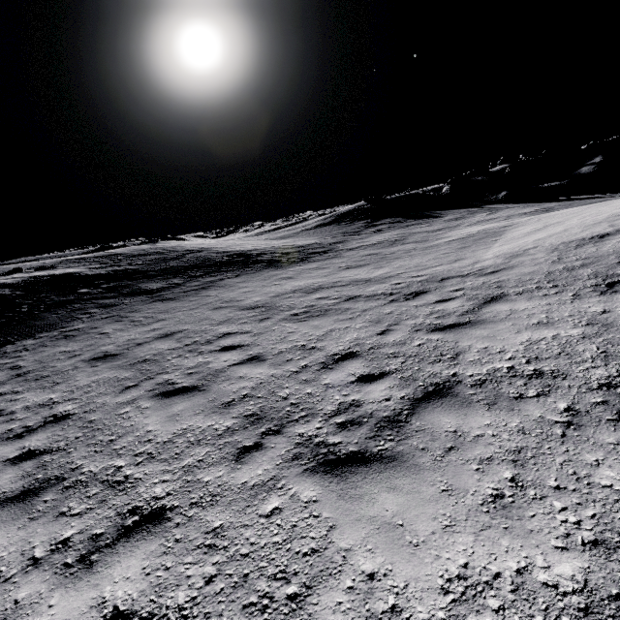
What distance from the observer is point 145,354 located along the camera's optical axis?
859cm

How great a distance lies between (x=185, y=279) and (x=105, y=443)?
13.8 m

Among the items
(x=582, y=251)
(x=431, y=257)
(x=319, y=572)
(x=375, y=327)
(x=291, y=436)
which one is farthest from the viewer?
(x=431, y=257)

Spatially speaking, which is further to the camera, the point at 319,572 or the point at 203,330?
the point at 203,330

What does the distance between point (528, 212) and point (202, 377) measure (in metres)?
22.5

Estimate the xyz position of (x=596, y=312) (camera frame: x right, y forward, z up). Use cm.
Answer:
(511, 554, -4)

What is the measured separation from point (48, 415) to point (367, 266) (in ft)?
39.4

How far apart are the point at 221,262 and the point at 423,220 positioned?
17.8 m

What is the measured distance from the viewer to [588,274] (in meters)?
7.26

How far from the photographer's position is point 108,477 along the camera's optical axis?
4.23 metres

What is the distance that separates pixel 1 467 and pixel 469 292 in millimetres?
10312

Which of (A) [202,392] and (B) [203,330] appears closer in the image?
(A) [202,392]

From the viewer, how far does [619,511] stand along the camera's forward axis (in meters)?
2.50

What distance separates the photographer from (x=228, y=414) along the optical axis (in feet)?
16.9

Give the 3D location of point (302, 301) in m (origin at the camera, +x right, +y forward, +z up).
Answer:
(-0.25, 10.88, 0.29)

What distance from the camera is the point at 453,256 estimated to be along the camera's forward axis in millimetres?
12836

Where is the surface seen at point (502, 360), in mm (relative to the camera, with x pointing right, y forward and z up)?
(2993, 4824, -791)

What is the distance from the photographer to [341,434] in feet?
13.6

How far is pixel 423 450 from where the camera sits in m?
3.55

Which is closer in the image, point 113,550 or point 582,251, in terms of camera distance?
point 113,550

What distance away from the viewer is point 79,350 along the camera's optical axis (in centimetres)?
989

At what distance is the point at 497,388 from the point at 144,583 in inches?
177

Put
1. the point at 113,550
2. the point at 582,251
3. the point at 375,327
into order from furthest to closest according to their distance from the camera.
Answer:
the point at 582,251 > the point at 375,327 > the point at 113,550
